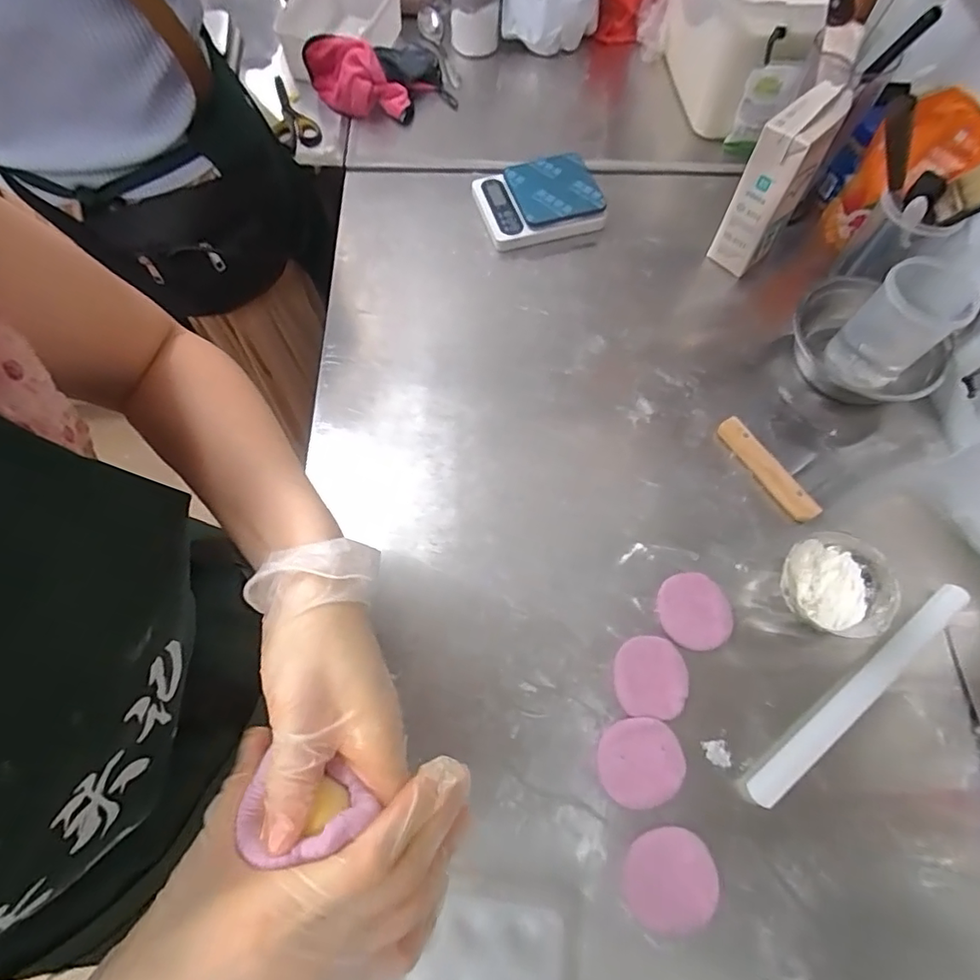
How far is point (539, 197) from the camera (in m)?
0.799
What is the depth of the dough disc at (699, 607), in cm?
59.0
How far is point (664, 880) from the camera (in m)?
0.497
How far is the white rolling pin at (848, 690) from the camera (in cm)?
55.4
